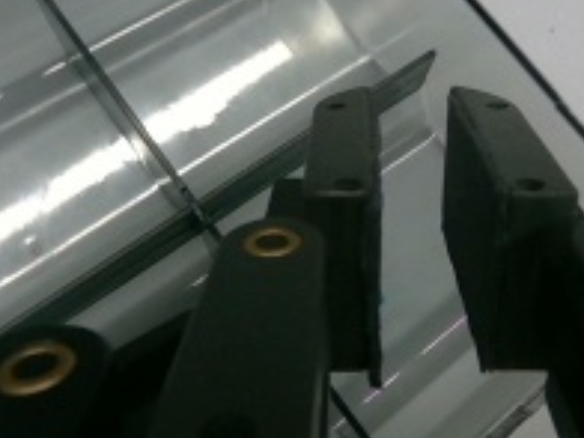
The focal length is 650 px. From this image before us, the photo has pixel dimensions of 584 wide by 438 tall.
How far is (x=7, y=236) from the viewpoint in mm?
144

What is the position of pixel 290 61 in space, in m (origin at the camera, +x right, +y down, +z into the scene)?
(0.000, -0.039, 0.160)

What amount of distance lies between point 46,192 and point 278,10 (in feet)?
0.230

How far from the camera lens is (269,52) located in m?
0.160

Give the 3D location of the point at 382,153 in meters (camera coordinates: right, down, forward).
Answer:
(0.022, -0.016, 0.152)

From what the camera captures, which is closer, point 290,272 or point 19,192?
point 290,272

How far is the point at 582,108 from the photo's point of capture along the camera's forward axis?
16.4 centimetres

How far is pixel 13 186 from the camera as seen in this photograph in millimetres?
147

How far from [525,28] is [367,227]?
11.8 cm

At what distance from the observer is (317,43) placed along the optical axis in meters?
0.162

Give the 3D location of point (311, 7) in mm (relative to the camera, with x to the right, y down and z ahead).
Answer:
(5, -54, 164)

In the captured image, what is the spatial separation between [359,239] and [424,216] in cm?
7.5

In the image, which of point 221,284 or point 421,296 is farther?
point 421,296

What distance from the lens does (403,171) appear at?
0.499 feet

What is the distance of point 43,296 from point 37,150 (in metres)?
0.033

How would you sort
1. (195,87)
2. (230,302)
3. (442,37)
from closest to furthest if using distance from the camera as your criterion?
(230,302), (442,37), (195,87)

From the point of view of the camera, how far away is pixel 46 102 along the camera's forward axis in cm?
15.2

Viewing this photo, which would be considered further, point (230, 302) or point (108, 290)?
point (108, 290)

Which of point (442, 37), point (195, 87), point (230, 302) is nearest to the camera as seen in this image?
point (230, 302)

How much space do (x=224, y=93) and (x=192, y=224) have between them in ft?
0.110

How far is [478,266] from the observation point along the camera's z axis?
0.088 metres

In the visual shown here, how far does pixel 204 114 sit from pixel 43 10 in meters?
0.045

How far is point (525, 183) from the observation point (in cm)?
8.0
